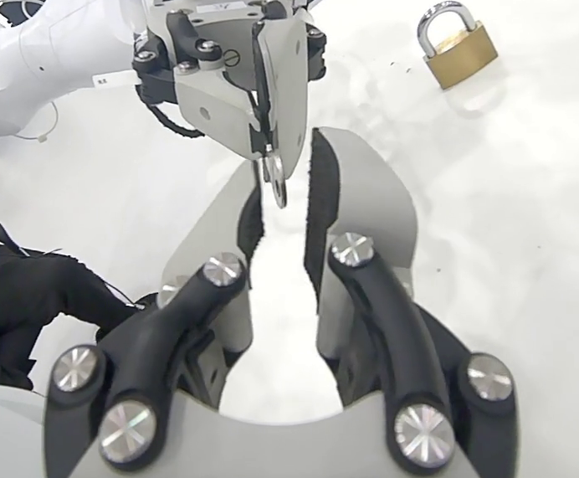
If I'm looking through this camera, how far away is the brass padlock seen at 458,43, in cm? Close to 27.5 cm.
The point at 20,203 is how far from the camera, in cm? I'd say 354.2 cm.
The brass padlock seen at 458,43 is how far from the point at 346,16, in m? Just about 0.214 m.
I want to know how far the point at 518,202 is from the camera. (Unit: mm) Looks like 234 mm.
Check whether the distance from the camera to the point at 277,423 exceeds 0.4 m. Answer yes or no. no
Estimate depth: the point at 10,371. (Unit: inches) The depth is 40.3 in.
